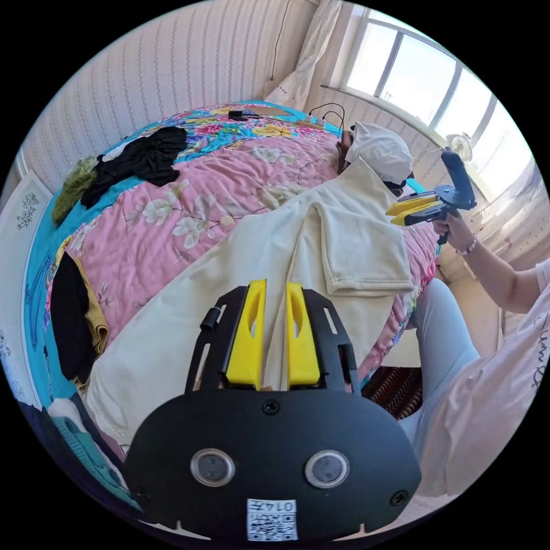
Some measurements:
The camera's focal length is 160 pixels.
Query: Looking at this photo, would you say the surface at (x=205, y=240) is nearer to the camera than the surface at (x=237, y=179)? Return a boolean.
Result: True
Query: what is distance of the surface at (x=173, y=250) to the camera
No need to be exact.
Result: It's roughly 13 inches from the lens.
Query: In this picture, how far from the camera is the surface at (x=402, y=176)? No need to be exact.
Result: The camera is 17 inches from the surface at (x=402, y=176).
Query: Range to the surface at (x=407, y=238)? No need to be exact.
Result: 18 inches or so.
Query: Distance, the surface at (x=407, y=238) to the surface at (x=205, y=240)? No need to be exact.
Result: 25 inches or so.
